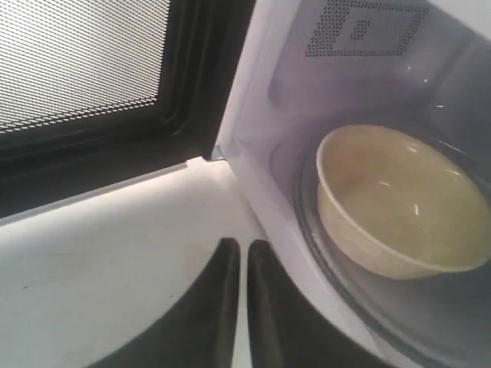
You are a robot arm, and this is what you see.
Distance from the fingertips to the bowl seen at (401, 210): 8.6 in.
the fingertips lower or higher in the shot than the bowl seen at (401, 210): Lower.
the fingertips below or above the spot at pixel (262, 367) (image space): Above.
